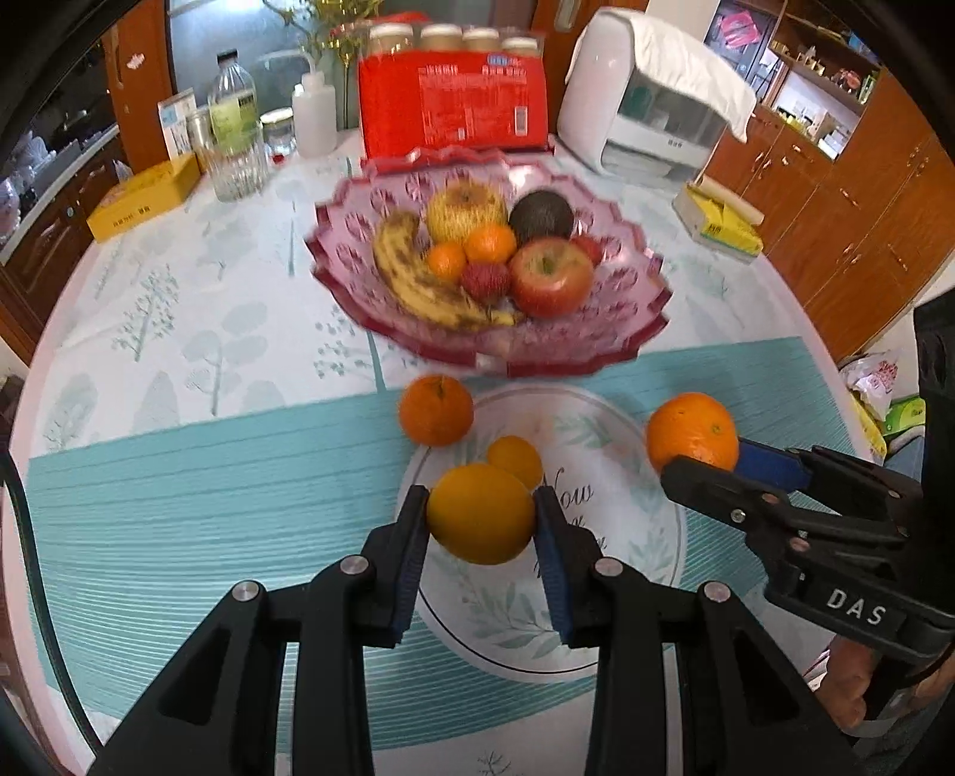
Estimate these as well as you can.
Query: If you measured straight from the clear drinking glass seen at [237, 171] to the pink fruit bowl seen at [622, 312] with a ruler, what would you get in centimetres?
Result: approx. 45.4 cm
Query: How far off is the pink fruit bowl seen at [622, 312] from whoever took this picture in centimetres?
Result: approx. 25.5 cm
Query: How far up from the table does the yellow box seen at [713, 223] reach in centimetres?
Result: approx. 6.0 cm
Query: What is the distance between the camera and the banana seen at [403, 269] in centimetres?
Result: approx. 23.5 cm
